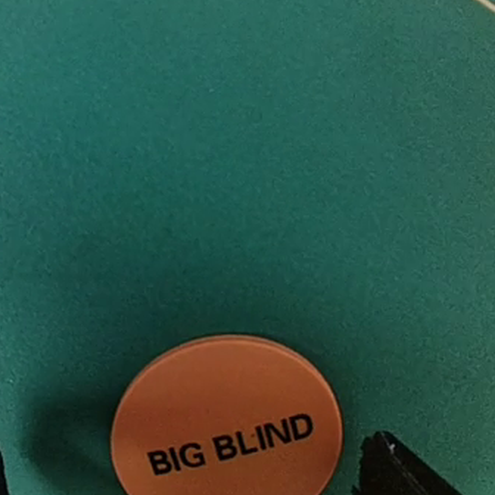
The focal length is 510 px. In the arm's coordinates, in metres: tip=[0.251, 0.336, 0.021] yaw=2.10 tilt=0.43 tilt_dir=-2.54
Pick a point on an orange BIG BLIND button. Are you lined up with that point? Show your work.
Orange BIG BLIND button: at (229, 423)
Going straight down, the gripper lands at: (185, 462)
Error right in the picture ≈ 0.009 m
Error up in the picture ≈ 0.010 m
Picture right, in the arm's axes = (cos(yaw), sin(yaw)) = (cos(2.10), sin(2.10)) = (-0.505, 0.863)
Picture up, in the arm's axes = (-sin(yaw), cos(yaw)) = (-0.863, -0.505)
Move = error right × picture right + error up × picture up = 0.009 × (-0.505, 0.863) + 0.010 × (-0.863, -0.505) = (-0.013, 0.003) m
Goal = tip + move = (0.251, 0.336) + (-0.013, 0.003) = (0.238, 0.339) m
Length of the move = √((-0.013)² + 0.003²) = 0.013 m
Lined up (within 0.02 m)? 0.013 < 0.02, so yes
